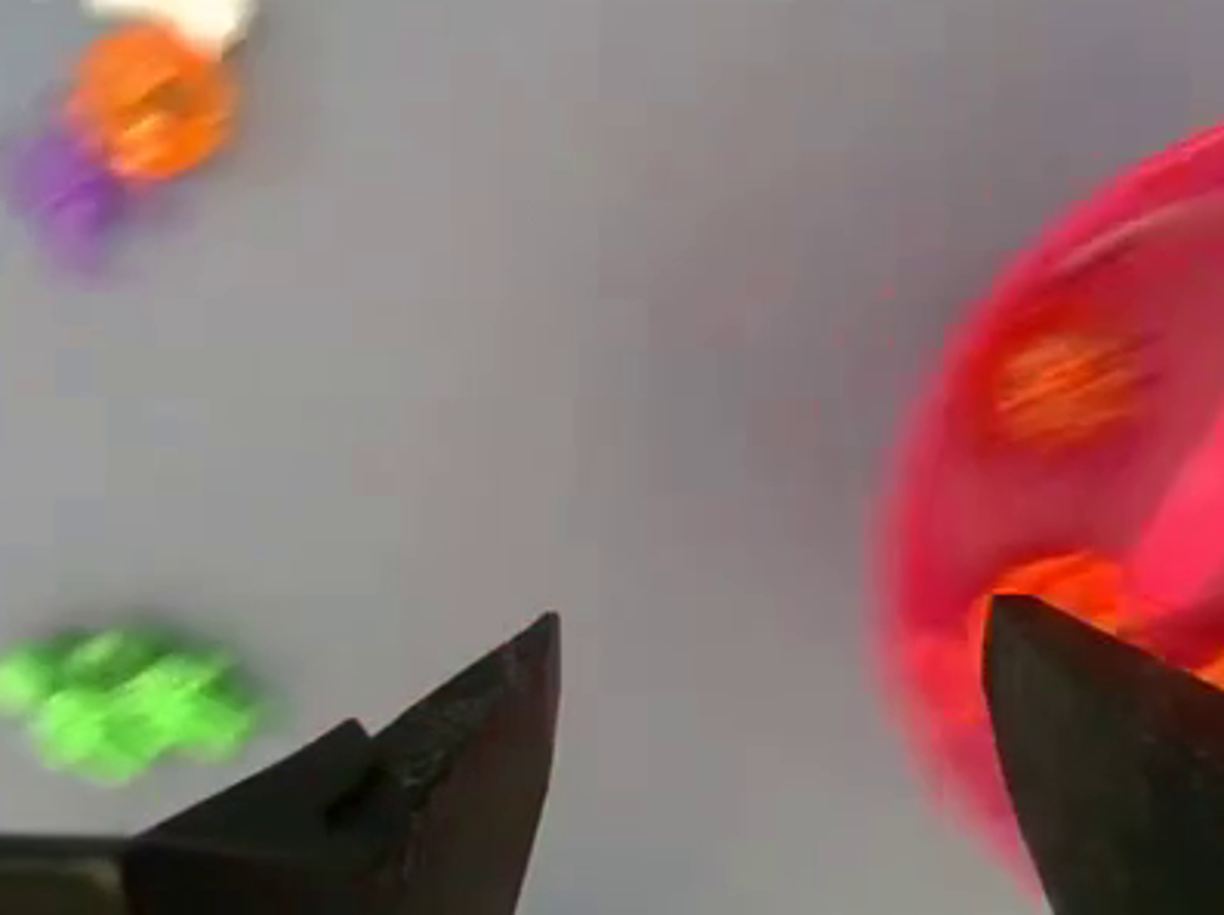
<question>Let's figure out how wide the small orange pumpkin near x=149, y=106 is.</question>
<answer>roughly 2.5 centimeters</answer>
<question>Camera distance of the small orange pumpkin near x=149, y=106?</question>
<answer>roughly 16.7 centimeters</answer>
